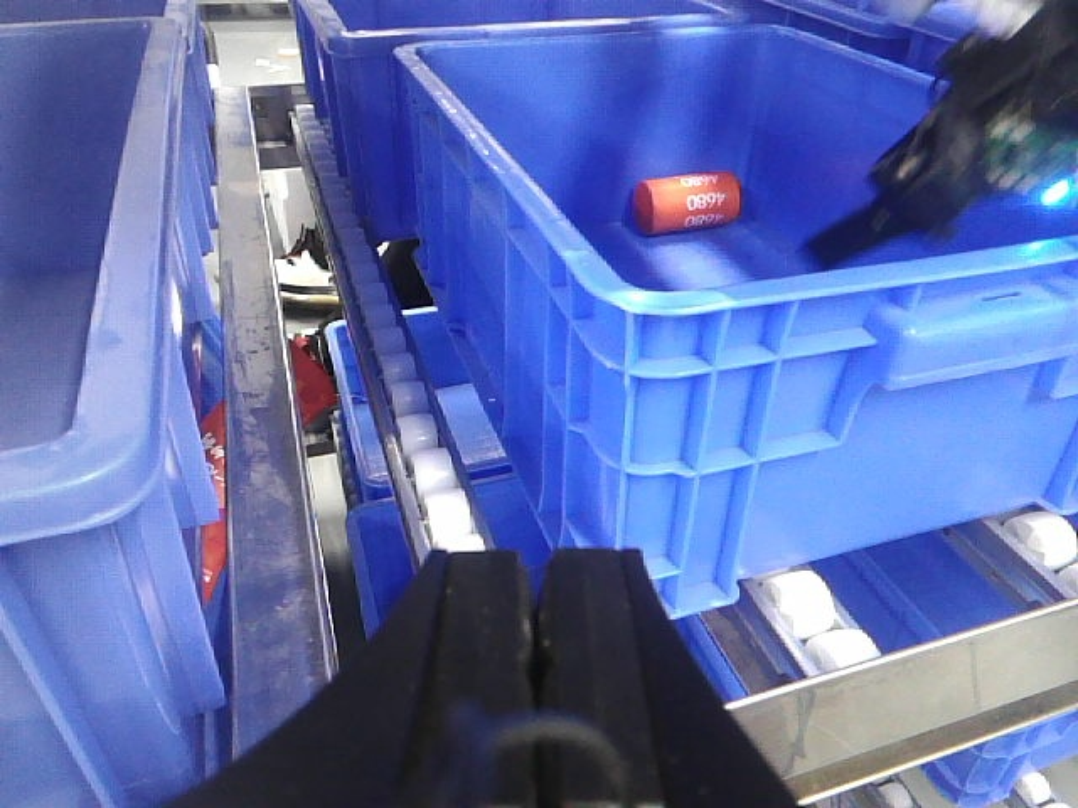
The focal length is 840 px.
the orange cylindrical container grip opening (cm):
4.4
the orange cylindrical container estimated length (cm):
8.7
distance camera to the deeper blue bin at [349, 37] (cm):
60.0
